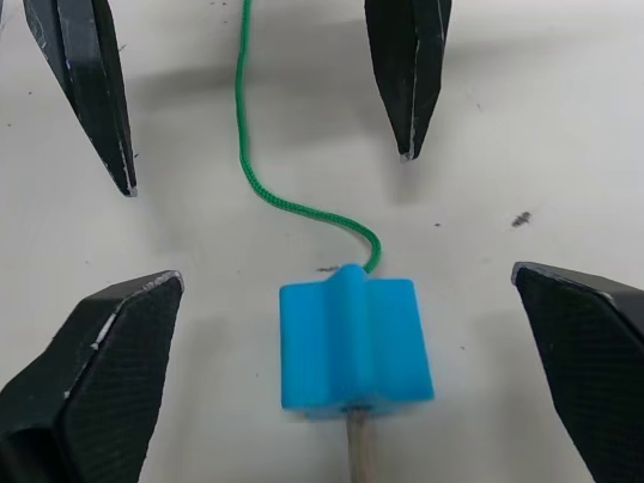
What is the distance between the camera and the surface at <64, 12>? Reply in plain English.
The surface at <64, 12> sits 0.103m from the camera.
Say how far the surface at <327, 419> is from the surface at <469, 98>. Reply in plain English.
The distance from the surface at <327, 419> to the surface at <469, 98> is 0.117m.
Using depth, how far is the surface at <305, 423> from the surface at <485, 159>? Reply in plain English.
distance from the surface at <305, 423> to the surface at <485, 159> is roughly 0.099m
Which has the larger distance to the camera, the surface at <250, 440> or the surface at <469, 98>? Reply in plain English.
Between the surface at <250, 440> and the surface at <469, 98>, the object deeper in the scene is the surface at <469, 98>.
